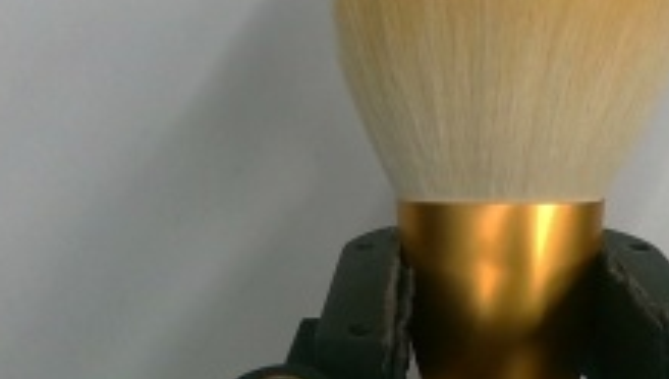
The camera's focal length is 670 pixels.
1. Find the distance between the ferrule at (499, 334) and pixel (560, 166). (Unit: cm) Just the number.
2.1
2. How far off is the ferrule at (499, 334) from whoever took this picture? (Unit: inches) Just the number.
3.0
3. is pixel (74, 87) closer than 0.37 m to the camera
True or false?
true
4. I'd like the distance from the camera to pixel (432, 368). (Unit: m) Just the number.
0.084
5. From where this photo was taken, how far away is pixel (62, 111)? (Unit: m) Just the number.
0.153
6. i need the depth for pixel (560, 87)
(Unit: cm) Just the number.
7.2
